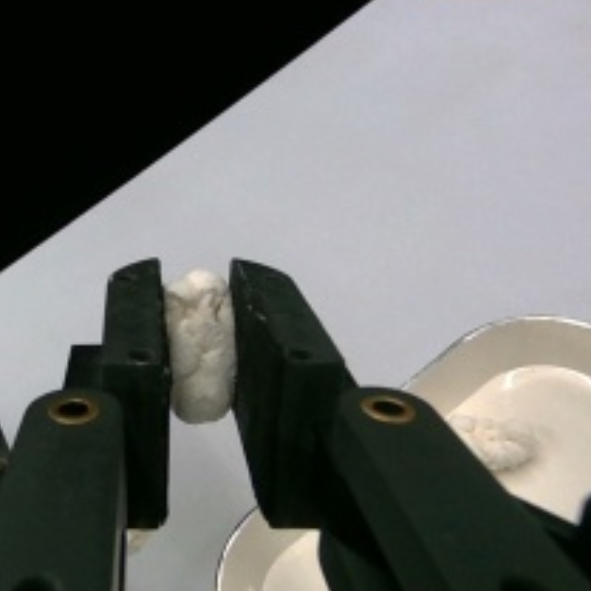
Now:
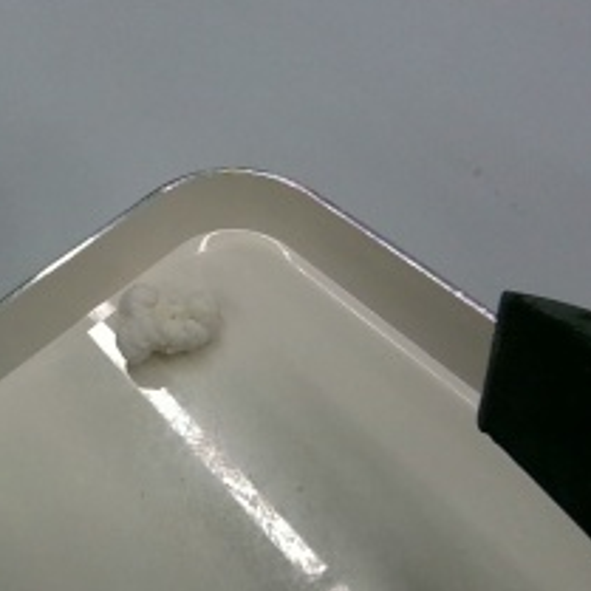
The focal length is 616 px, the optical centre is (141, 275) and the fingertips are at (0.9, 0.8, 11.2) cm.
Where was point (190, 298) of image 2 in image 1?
[505, 424]
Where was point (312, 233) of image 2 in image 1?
out of view
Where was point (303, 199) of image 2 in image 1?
out of view
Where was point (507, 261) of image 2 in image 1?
out of view
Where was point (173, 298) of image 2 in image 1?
[488, 424]
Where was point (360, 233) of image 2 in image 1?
out of view
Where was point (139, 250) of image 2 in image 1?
[452, 389]
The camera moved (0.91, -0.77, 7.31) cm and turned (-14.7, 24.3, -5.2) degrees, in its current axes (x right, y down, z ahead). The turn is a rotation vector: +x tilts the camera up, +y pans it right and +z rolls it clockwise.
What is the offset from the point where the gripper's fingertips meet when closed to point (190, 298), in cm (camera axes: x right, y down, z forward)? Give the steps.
In image 1: (505, 424)
Lens distortion: small
With the camera's turn undone = (505, 424) rotated by (14.7, -24.3, 5.2) degrees = (197, 269)
Parallax in y = 269 - 298 = -29 px
Pixels from centre = 269 - 275 = -6 px
Depth = (focal length * move down - pixels from centre * move ahead) / parallax = (616 * (-0.77) - (-6) * 7.31) / (-29) = (-474.32 - (-43.86)) / (-29) = -430.46 / (-29) = 14.8 cm
Right of the camera = (x - centre x) * depth / focal length = (190 - 141) * 14.8 / 616 = 1.2 cm
Down from the camera = (y - centre y) * depth / focal length = (298 - 275) * 14.8 / 616 = 0.6 cm
Offset = (right, down, depth) - fingertips = (1.2, 0.6, 14.8) - (0.9, 0.8, 11.2) = (0.3, -0.2, 3.6) cm
Between the fingers? no
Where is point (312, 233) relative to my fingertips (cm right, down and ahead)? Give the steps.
In image 1: out of view, so can't triangulate
Depth by eye ≈ 16.1 cm
Right of the camera = (x - centre x) * depth / focal length = (312 - 141) * 16.1 / 616 = 4.5 cm
Down from the camera = (y - centre y) * depth / focal length = (233 - 275) * 16.1 / 616 = -1.1 cm
Offset = (right, down, depth) - fingertips = (4.5, -1.1, 16.1) - (0.9, 0.8, 11.2) = (3.6, -1.9, 4.9) cm
Between the fingers? no
